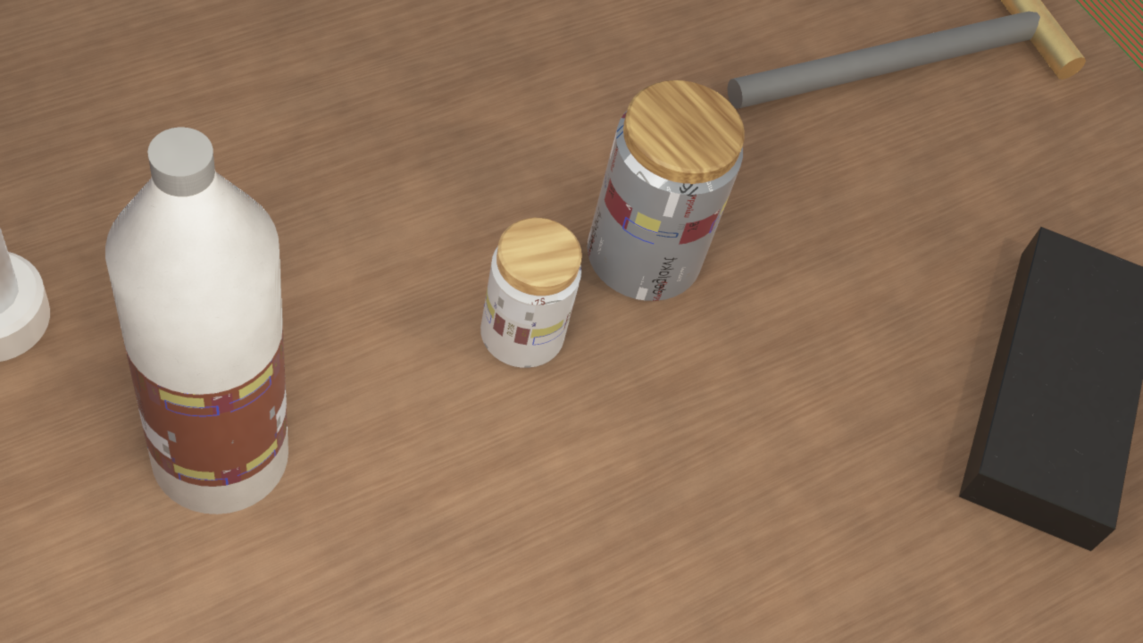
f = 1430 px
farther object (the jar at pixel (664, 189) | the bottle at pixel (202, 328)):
the jar
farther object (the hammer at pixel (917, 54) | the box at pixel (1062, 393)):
the hammer
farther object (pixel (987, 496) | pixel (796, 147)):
pixel (796, 147)
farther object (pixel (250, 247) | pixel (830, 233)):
pixel (830, 233)
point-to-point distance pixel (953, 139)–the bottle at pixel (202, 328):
698 millimeters
